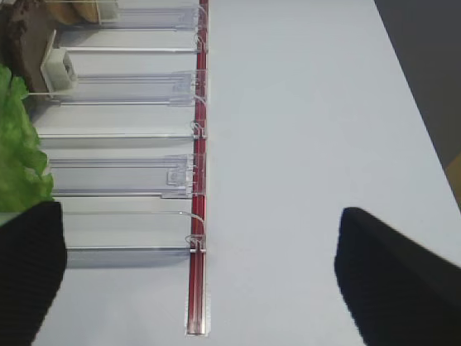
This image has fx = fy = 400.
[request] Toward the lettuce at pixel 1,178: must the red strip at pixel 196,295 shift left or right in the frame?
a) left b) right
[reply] a
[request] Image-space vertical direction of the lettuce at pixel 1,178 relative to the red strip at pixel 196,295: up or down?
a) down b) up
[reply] b
